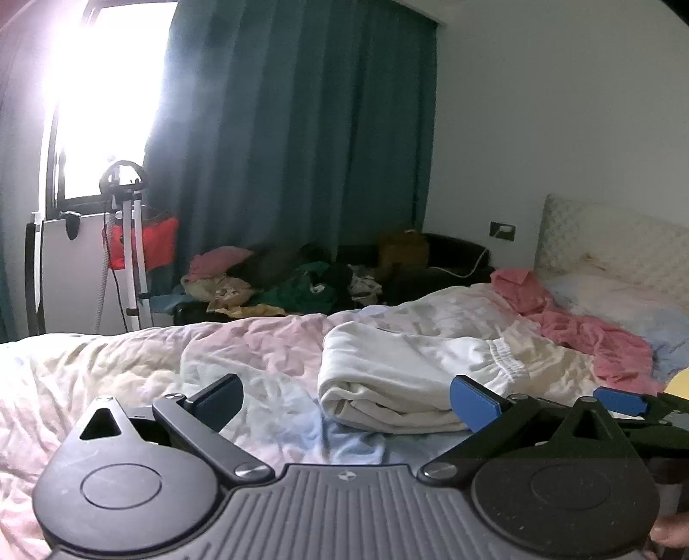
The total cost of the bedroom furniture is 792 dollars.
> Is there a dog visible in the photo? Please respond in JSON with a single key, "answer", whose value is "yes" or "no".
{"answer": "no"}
> Need depth of the pink garment @ (573, 328) from the camera.
Looks like 88.2 cm.
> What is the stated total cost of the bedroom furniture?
792 dollars
> Given the point at (448, 520) and the point at (529, 224), return the one closer to the camera.
The point at (448, 520) is the nearer one.
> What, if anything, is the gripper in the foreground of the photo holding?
Nothing
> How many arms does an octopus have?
Eight arms
> Can you see whether the point at (161, 175) or the stand @ (129, 250) is farther from the camera?
The more distant is the point at (161, 175).
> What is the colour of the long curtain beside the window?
Dark teal
> Is it the point at (130, 346) or the point at (292, 422) that's closer to the camera?
The point at (292, 422) is the nearer one.
